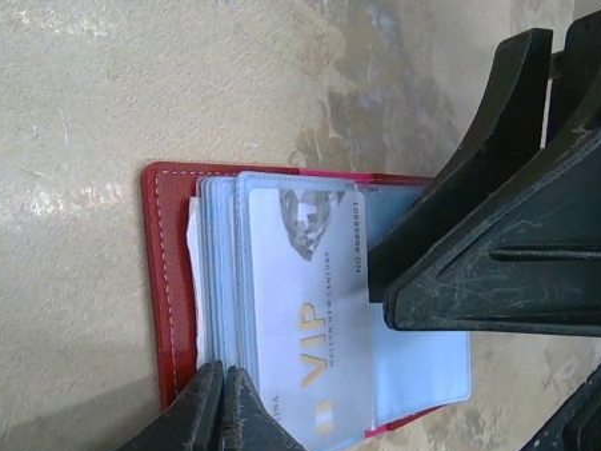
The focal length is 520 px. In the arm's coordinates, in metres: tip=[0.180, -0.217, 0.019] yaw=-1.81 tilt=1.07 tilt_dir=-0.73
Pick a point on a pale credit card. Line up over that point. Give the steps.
Pale credit card: at (307, 234)
Going straight down, the gripper lands at: (204, 375)
Error right in the picture: about 0.028 m
Error up in the picture: about 0.044 m
Picture right, in the arm's axes = (cos(yaw), sin(yaw)) = (cos(-1.81), sin(-1.81)) = (-0.237, -0.972)
Picture up, in the arm's axes = (-sin(yaw), cos(yaw)) = (0.972, -0.237)
Move = error right * picture right + error up * picture up = 0.028 * (-0.237, -0.972) + 0.044 * (0.972, -0.237) = (0.036, -0.038) m
Target = tip + move = (0.180, -0.217) + (0.036, -0.038) = (0.216, -0.255) m
Distance to move = sqrt(0.036^2 + (-0.038)^2) = 0.052 m
Lined up before moving (within 0.02 m)? 0.052 >= 0.02, so no
